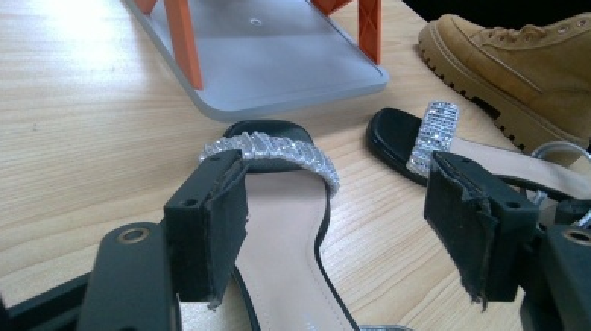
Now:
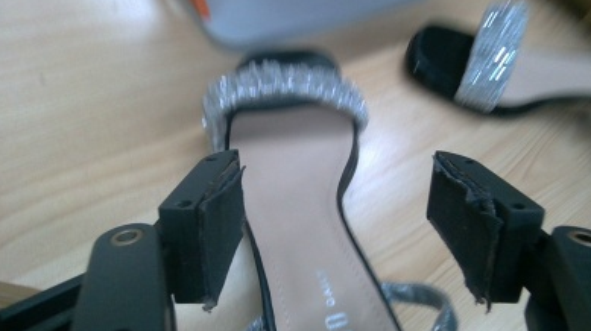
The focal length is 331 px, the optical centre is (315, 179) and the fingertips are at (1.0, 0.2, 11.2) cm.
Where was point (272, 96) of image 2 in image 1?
[263, 156]
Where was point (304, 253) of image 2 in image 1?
[290, 299]
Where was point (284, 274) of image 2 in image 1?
[274, 317]
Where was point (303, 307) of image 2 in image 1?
out of view
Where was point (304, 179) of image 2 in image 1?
[285, 234]
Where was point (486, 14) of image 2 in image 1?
[431, 104]
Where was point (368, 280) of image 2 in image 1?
[348, 323]
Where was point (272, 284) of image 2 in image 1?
[263, 326]
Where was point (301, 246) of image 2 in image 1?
[287, 293]
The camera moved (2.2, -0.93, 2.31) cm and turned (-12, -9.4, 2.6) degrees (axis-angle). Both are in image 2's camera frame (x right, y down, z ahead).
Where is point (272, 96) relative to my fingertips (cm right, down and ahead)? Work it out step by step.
Same point in image 1: (263, 156)
Lens distortion: small
With the camera's turn undone = (263, 156) rotated by (12, 9.4, -2.6) degrees = (314, 86)
Disparity in x = 314 - 272 = 42 px
Pixels from centre = 314 - 315 = -1 px
Depth = (focal length · move right - pixels from centre · move ahead) / disparity = (331 · 2.2 - (-1) · 2.31) / 42 = (728.2 - (-2.31)) / 42 = 730.51 / 42 = 17.4 cm
Right of the camera = (x - centre x) · depth / focal length = (272 - 315) · 17.4 / 331 = -2.3 cm
Down from the camera = (y - centre y) · depth / focal length = (96 - 179) · 17.4 / 331 = -4.4 cm
Offset = (right, down, depth) - fingertips = (-2.3, -4.4, 17.4) - (1.0, 0.2, 11.2) = (-3.3, -4.6, 6.2) cm
Is that point where the fingertips would close? no
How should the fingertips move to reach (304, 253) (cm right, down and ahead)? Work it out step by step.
Same point in image 1: (290, 299)
Lens distortion: small
With the camera's turn undone = (290, 299) rotated by (12, 9.4, -2.6) degrees = (348, 225)
Disparity in x = 348 - 304 = 44 px
Pixels from centre = 348 - 315 = 33 px
Depth = (focal length · move right - pixels from centre · move ahead) / disparity = (331 · 2.2 - 33 · 2.31) / 44 = (728.2 - 76.23) / 44 = 651.97 / 44 = 14.8 cm
Right of the camera = (x - centre x) · depth / focal length = (304 - 315) · 14.8 / 331 = -0.5 cm
Down from the camera = (y - centre y) · depth / focal length = (253 - 179) · 14.8 / 331 = 3.3 cm
Offset = (right, down, depth) - fingertips = (-0.5, 3.3, 14.8) - (1.0, 0.2, 11.2) = (-1.5, 3.1, 3.6) cm
Is that point where the fingertips would close? no
